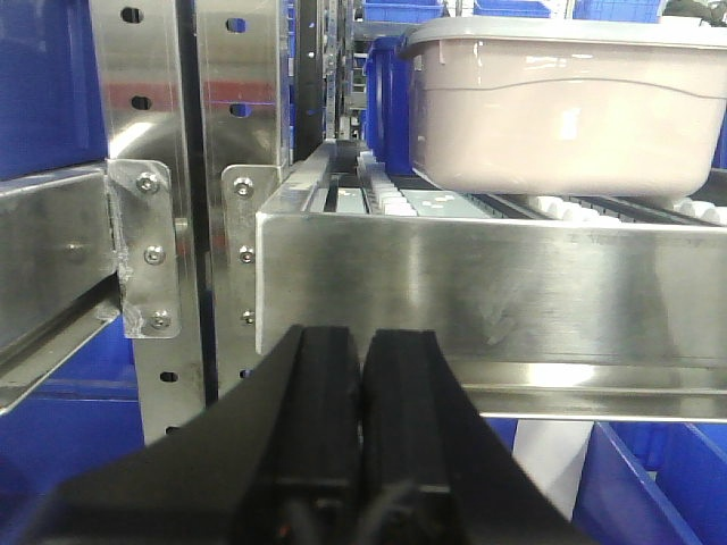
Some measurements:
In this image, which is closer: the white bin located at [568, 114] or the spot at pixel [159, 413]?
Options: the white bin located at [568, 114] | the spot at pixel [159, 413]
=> the spot at pixel [159, 413]
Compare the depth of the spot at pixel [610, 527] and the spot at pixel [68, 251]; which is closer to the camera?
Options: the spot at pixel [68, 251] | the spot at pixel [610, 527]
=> the spot at pixel [68, 251]
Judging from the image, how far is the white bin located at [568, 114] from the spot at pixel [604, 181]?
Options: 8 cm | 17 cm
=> 8 cm
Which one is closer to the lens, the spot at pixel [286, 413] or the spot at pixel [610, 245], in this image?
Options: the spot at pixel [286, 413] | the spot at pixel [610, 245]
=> the spot at pixel [286, 413]
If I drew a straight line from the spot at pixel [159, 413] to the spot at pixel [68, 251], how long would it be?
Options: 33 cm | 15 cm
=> 15 cm
